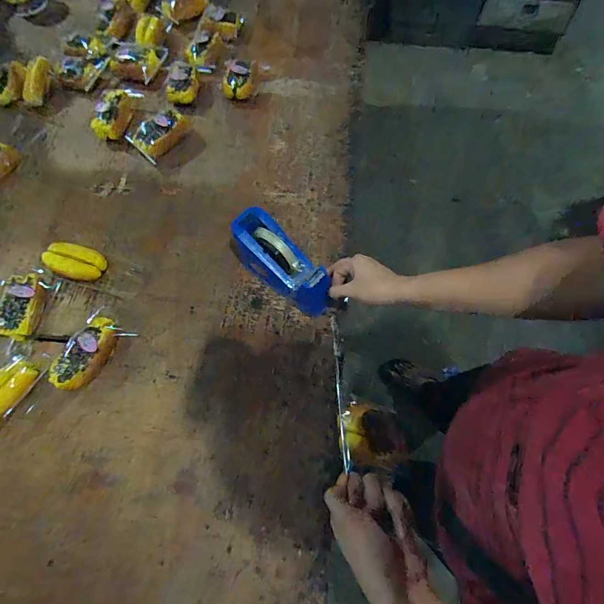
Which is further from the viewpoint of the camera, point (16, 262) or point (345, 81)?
point (345, 81)

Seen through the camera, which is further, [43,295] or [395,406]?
[43,295]

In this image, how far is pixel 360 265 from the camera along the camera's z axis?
0.543m

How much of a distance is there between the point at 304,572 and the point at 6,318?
642mm

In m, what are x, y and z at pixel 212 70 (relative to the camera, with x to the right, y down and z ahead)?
(-0.215, -0.556, 0.851)

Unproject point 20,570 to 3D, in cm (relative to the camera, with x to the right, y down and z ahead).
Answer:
(-40.4, 38.5, 50.7)

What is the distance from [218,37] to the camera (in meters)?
0.870

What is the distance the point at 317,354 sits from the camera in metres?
0.607

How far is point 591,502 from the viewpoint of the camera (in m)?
0.242

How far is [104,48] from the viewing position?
88.1 cm

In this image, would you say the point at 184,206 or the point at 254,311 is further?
the point at 184,206

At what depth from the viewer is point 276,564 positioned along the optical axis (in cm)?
50.4

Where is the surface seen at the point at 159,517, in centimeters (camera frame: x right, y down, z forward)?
(-21.3, 32.1, 52.8)

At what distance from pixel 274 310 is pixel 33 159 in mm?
651

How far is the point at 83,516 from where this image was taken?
1.747ft

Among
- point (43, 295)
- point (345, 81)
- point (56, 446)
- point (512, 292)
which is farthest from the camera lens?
point (345, 81)

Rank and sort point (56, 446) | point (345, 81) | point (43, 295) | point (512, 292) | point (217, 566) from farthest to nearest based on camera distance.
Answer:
point (345, 81) > point (43, 295) > point (56, 446) > point (217, 566) > point (512, 292)

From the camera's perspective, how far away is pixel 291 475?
54.8 cm

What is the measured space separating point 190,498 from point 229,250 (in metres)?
0.430

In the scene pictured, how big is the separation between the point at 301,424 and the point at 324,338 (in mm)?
149

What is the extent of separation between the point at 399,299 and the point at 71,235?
2.189 ft

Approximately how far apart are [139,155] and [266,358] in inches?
21.52

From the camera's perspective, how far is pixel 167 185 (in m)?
0.756
